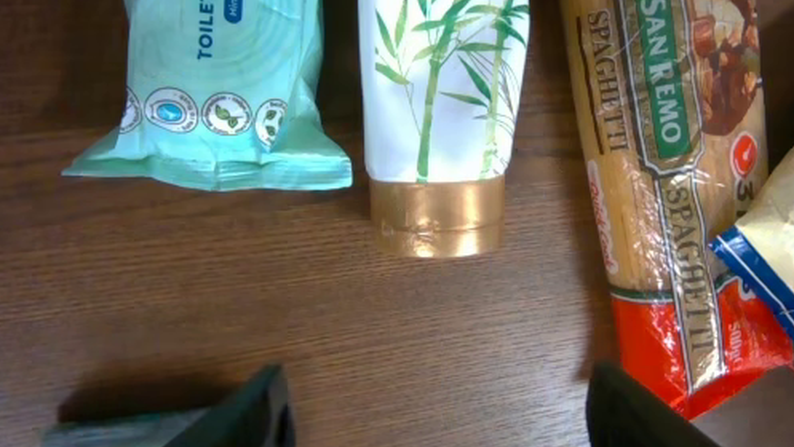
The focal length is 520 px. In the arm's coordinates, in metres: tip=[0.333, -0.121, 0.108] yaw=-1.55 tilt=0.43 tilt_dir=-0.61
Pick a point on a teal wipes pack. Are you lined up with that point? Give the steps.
Teal wipes pack: at (219, 133)
Where the gripper would land: (361, 258)
Offset right in the image ≈ -0.046 m
Offset up in the image ≈ 0.048 m
Image right, in the arm's axes = (cos(yaw), sin(yaw)) = (cos(-1.55), sin(-1.55)) = (0.021, -1.000)
Image up, in the arm's axes = (-sin(yaw), cos(yaw)) = (1.000, 0.021)
Move = offset right · image right + offset up · image up = -0.046 · (0.021, -1.000) + 0.048 · (1.000, 0.021) = (0.047, 0.047) m
Goal = tip + move = (0.333, -0.121) + (0.047, 0.047) = (0.380, -0.074) m
Distance to move = √(0.047² + 0.047²) = 0.066 m
Lined up (within 0.02 m)? 0.066 ≥ 0.02, so no
